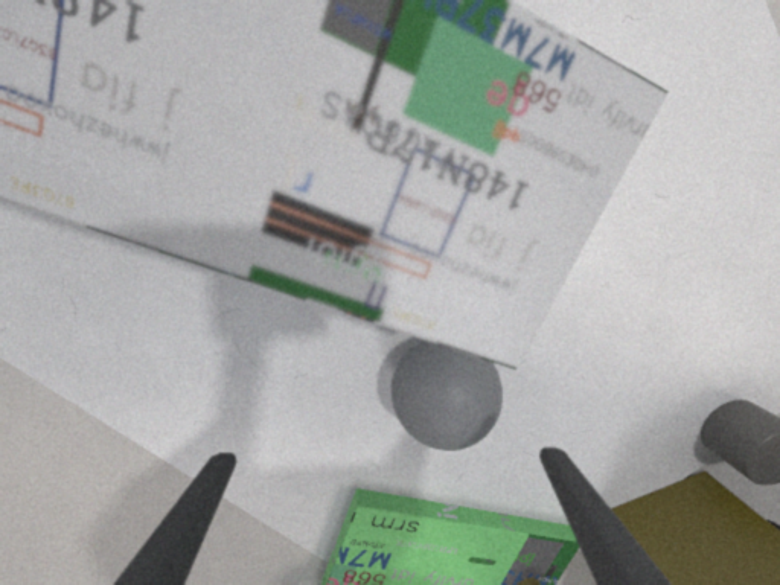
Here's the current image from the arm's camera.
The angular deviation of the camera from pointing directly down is 18 degrees.
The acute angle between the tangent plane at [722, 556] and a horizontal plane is 90 degrees.
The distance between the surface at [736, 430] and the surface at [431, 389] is 16.7 centimetres.
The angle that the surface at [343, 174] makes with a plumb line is 90 degrees.
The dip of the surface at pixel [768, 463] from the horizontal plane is 0 degrees.
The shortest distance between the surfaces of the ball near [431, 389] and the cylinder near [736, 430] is 13.2 centimetres.
